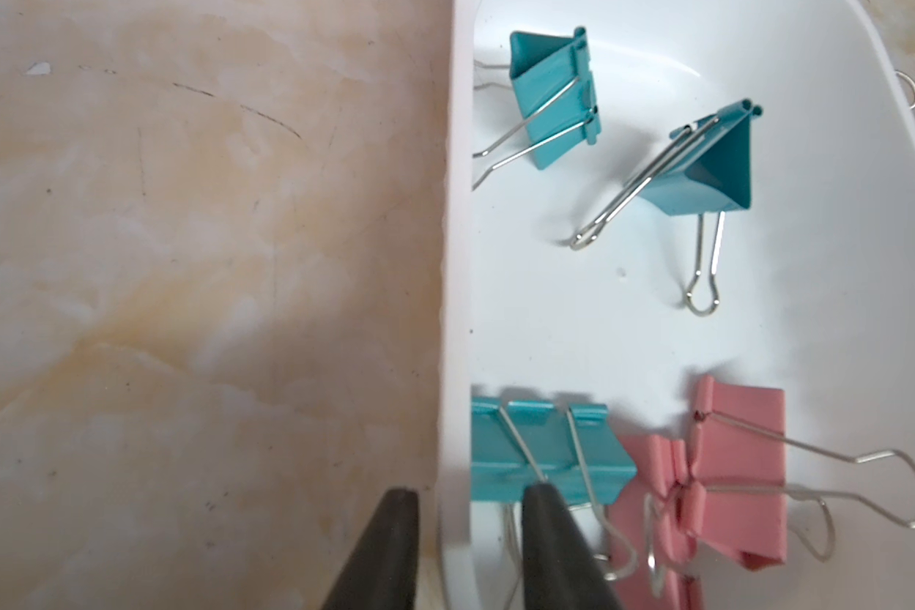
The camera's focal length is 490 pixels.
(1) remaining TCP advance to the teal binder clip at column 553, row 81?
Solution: 0.108 m
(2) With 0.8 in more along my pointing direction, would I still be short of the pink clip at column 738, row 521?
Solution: yes
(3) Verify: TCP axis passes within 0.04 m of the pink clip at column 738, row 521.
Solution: no
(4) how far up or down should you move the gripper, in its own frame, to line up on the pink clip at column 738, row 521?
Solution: down: 0.049 m
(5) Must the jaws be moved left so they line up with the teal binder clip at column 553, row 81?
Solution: no
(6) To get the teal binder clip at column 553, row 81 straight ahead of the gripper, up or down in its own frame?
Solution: up
